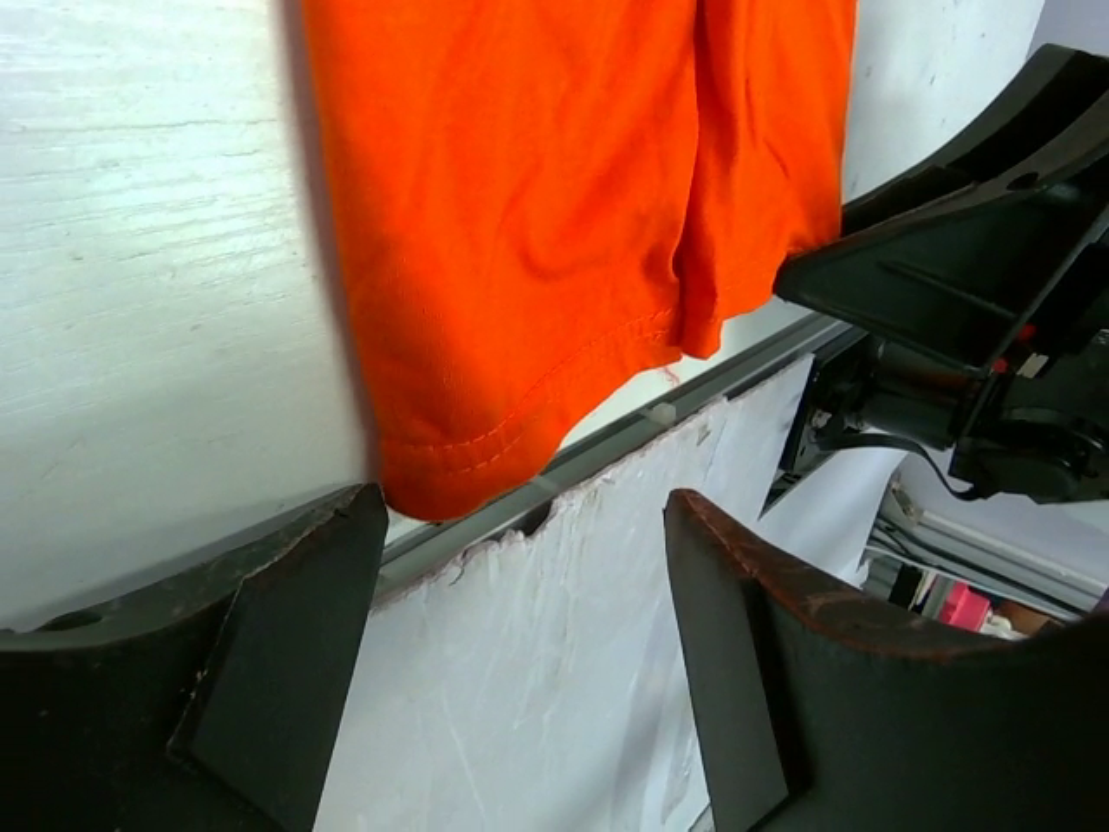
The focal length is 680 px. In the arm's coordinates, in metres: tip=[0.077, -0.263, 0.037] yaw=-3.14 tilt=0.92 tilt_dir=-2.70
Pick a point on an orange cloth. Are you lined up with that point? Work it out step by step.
Orange cloth: pixel (576, 182)
Spot straight below the gripper: (500, 490)
Error right in the image ≈ 0.046 m
Error up in the image ≈ 0.057 m
Image right, in the arm's axes = (cos(yaw), sin(yaw)) = (cos(-3.14), sin(-3.14)) = (-1.000, -0.002)
Image up, in the arm's axes = (-sin(yaw), cos(yaw)) = (0.002, -1.000)
Move = error right * image right + error up * image up = 0.046 * (-1.000, -0.002) + 0.057 * (0.002, -1.000) = (-0.046, -0.057) m
Goal = tip + move = (0.077, -0.263) + (-0.046, -0.057) = (0.031, -0.320) m
Distance to move = sqrt((-0.046)^2 + (-0.057)^2) = 0.073 m
Lined up (within 0.02 m)? 0.073 >= 0.02, so no
